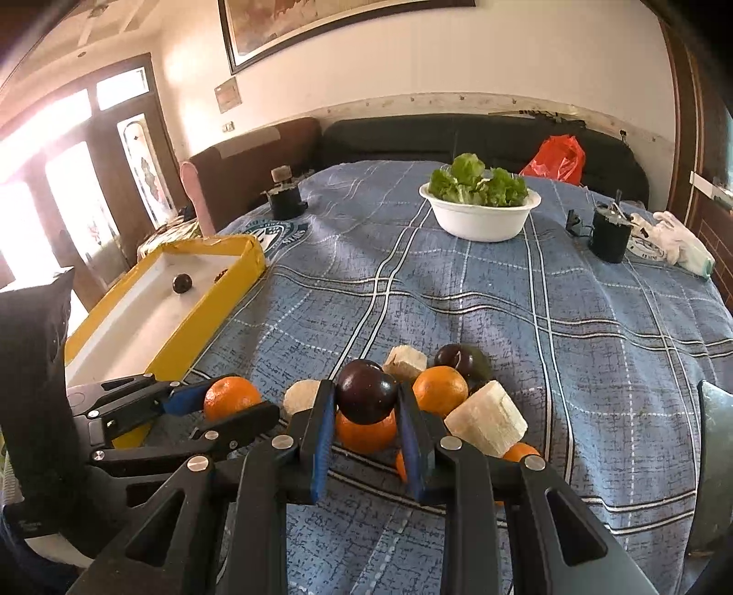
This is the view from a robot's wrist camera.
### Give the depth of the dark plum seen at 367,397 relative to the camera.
10.8 cm

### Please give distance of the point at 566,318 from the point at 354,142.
162.5 cm

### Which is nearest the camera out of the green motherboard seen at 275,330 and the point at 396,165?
not visible

